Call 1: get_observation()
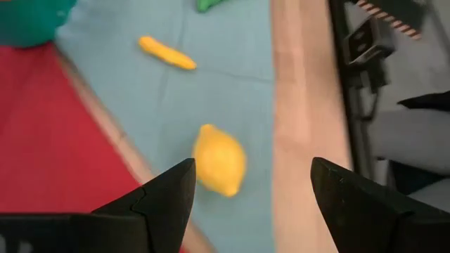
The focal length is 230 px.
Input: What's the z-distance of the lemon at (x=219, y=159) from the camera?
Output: Estimated at 174 mm.
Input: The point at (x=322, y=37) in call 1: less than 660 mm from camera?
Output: yep
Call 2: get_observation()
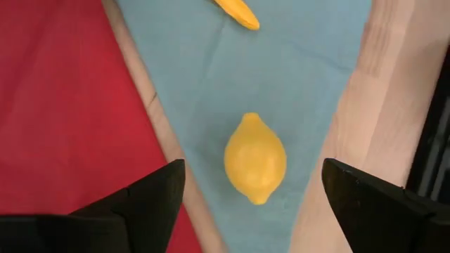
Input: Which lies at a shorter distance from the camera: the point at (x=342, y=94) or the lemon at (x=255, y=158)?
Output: The lemon at (x=255, y=158) is closer to the camera.
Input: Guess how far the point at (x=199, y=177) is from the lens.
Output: It's roughly 175 mm from the lens.
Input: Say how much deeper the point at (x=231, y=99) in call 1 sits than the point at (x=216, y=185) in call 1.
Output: 64 mm, approximately.
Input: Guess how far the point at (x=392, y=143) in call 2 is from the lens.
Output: Somewhere near 203 mm.
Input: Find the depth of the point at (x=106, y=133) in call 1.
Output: It's 198 mm away.
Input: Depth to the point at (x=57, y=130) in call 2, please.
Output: Approximately 163 mm.
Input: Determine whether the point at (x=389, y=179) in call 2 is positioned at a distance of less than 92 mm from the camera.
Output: nope
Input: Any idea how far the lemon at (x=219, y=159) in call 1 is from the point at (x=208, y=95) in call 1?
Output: It comes to 83 mm.
